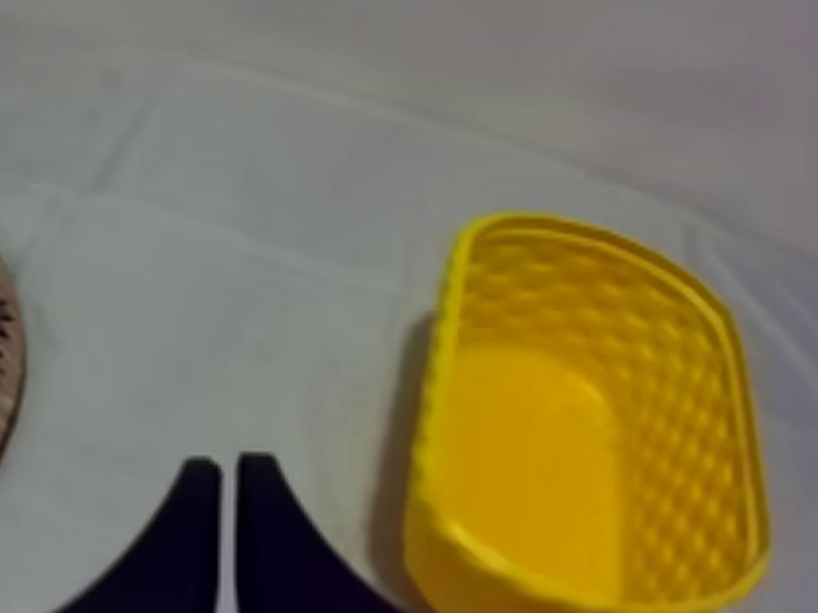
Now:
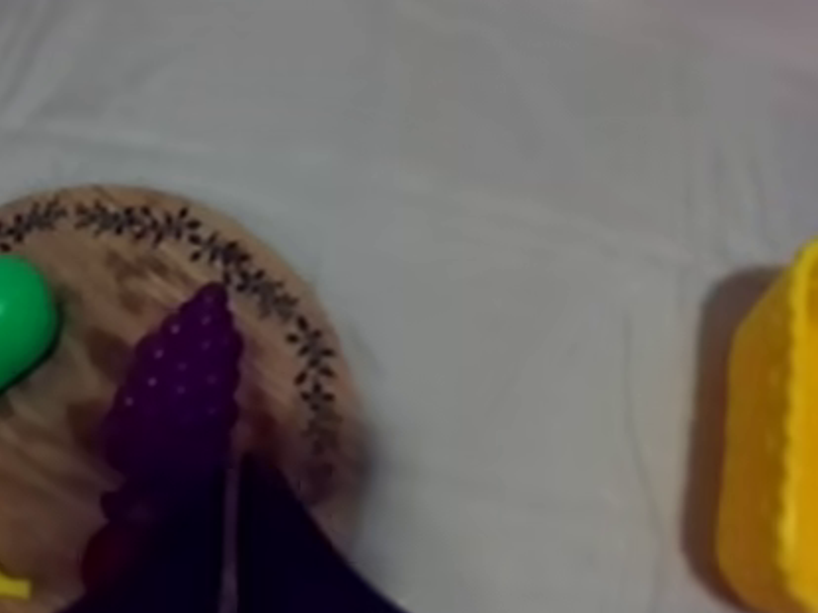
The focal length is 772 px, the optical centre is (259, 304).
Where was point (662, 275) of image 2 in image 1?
[368, 302]
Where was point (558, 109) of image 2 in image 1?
[286, 167]
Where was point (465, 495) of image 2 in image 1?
[115, 464]
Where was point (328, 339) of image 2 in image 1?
[11, 308]
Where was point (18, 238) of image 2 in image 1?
out of view
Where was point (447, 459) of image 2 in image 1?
[103, 430]
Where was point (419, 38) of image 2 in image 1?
[171, 108]
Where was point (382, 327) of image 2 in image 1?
[67, 313]
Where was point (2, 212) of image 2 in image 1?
out of view
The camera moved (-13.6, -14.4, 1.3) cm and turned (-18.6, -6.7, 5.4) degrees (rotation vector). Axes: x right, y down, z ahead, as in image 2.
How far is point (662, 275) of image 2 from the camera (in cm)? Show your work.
In image 1: (368, 302)
Lens distortion: too large to triangulate
Depth ~ 43.3 cm
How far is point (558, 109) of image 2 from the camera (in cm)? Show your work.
In image 1: (286, 167)
Lens distortion: too large to triangulate
Depth ~ 47.5 cm
